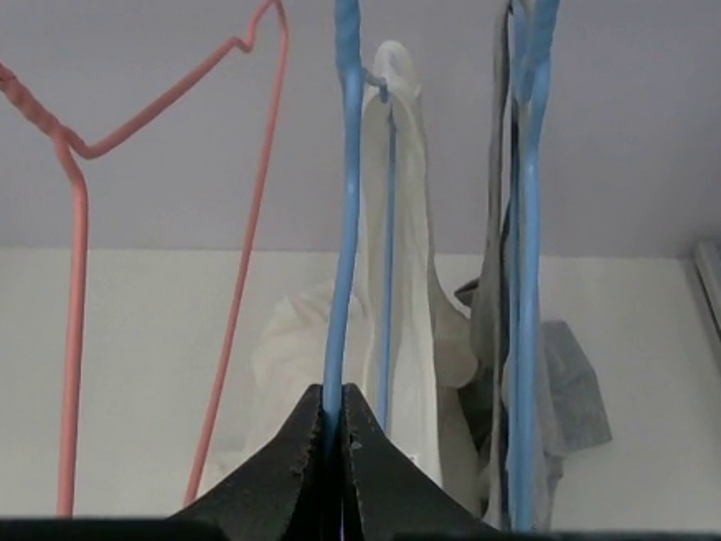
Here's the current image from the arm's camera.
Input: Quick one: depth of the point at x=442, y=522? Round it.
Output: 8 cm.
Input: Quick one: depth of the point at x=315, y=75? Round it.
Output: 53 cm.
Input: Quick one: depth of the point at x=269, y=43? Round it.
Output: 51 cm.
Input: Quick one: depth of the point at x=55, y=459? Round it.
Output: 57 cm.
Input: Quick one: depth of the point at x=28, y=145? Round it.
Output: 61 cm.
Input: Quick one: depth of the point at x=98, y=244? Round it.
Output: 72 cm.
